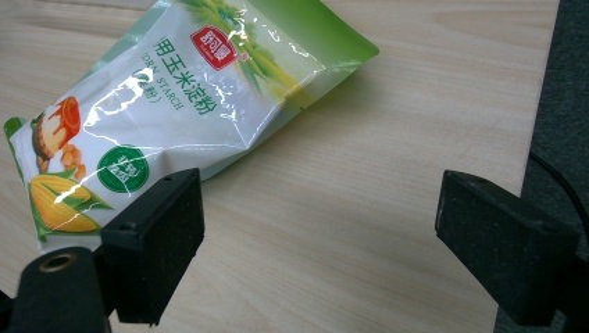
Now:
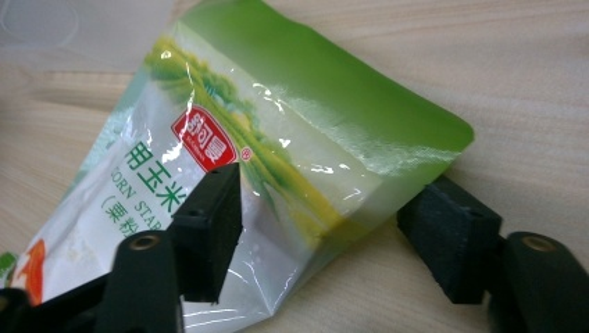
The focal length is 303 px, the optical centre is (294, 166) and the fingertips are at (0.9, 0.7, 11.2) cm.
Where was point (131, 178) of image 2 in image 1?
[157, 60]
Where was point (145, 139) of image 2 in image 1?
[170, 38]
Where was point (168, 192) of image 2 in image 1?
[182, 76]
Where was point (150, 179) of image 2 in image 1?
[170, 65]
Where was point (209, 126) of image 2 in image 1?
[219, 38]
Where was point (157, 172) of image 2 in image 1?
[176, 62]
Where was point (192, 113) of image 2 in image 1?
[207, 30]
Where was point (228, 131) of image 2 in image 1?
[233, 41]
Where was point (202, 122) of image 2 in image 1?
[214, 36]
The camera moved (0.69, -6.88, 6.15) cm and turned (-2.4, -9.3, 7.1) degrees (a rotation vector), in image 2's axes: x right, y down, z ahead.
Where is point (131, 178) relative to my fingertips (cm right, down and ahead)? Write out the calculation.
Same point in image 1: (157, 60)
Lens distortion: small
Without the rotation = (157, 60) rotated by (2.4, 9.3, -7.1) degrees = (199, 67)
Parallax in y = 67 - 178 = -111 px
Pixels from centre = 67 - 166 = -99 px
Depth = (focal length * move down - pixels from centre * move ahead) / parallax = (303 * (-6.88) - (-99) * 6.15) / (-111) = (-2084.64 - (-608.85)) / (-111) = -1475.79 / (-111) = 13.3 cm
Right of the camera = (x - centre x) * depth / focal length = (131 - 294) * 13.3 / 303 = -7.2 cm
Down from the camera = (y - centre y) * depth / focal length = (178 - 166) * 13.3 / 303 = 0.5 cm
From the fingertips = (right, down, depth) - fingertips = (-7.2, 0.5, 13.3) - (0.9, 0.7, 11.2) = (-8.1, -0.2, 2.1) cm
If I closed now, would that point be between the fingertips? no
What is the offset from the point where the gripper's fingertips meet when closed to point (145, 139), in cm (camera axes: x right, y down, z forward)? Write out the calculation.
Same point in image 1: (170, 38)
Lens distortion: small
Without the rotation = (170, 38) rotated by (2.4, 9.3, -7.1) degrees = (208, 43)
Parallax in y = 43 - 139 = -96 px
Pixels from centre = 43 - 166 = -123 px
Depth = (focal length * move down - pixels from centre * move ahead) / parallax = (303 * (-6.88) - (-123) * 6.15) / (-96) = (-2084.64 - (-756.45)) / (-96) = -1328.19 / (-96) = 13.8 cm
Right of the camera = (x - centre x) * depth / focal length = (145 - 294) * 13.8 / 303 = -6.8 cm
Down from the camera = (y - centre y) * depth / focal length = (139 - 166) * 13.8 / 303 = -1.2 cm
From the fingertips = (right, down, depth) - fingertips = (-6.8, -1.2, 13.8) - (0.9, 0.7, 11.2) = (-7.7, -1.9, 2.6) cm
If I closed now, would that point be between the fingertips? no
